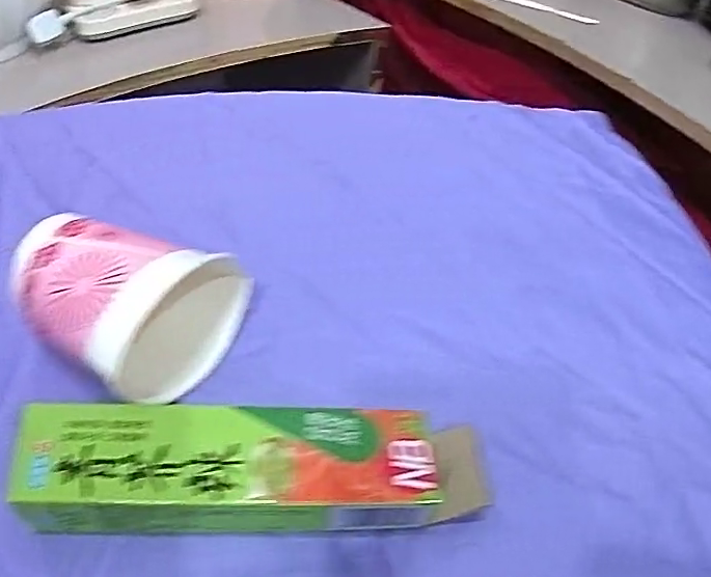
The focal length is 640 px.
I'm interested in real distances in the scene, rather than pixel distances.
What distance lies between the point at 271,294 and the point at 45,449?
0.132 m

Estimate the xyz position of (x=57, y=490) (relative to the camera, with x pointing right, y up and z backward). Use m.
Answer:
(-0.099, -0.060, -0.185)

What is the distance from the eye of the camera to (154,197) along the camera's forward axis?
347 mm

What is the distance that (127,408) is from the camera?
0.690 ft

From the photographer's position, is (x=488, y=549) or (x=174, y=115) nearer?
(x=488, y=549)

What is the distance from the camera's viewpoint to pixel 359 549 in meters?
0.208

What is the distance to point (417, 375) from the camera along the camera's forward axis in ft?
0.887

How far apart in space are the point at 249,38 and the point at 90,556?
547 millimetres

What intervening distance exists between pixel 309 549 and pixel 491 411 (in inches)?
3.89

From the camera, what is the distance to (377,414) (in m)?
0.220

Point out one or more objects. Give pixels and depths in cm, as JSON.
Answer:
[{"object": "pink paper cup", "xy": [128, 307], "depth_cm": 21.4}, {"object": "green carton", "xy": [240, 470], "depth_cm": 19.8}]

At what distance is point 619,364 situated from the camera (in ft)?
0.951

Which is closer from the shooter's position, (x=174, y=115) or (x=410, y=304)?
(x=410, y=304)

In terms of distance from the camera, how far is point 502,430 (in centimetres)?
25.3

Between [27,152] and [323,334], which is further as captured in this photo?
[27,152]

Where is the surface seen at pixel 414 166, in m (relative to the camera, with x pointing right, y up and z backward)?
(0.035, 0.076, -0.392)

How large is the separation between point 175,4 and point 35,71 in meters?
0.164

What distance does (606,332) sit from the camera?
0.305m
